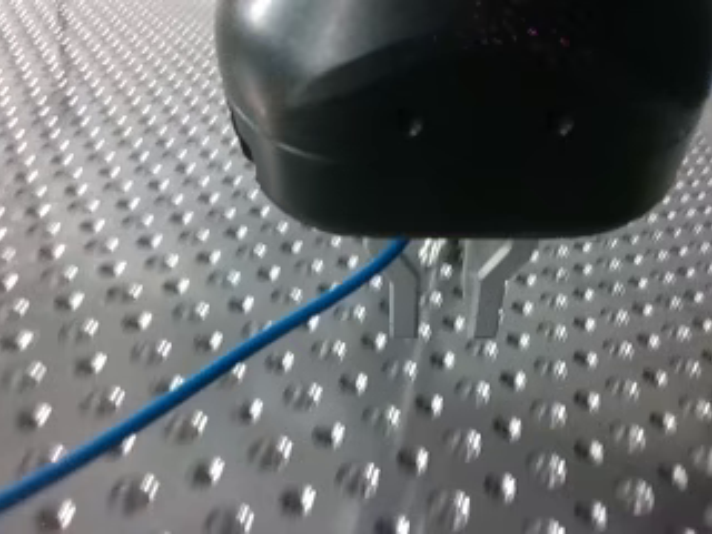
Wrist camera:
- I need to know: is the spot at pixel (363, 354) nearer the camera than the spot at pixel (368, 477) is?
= no
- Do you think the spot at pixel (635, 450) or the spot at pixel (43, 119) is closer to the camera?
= spot at pixel (635, 450)
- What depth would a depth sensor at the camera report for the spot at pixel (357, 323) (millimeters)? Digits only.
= 196
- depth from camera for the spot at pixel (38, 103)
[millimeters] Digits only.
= 319
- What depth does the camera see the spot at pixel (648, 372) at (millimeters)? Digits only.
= 194
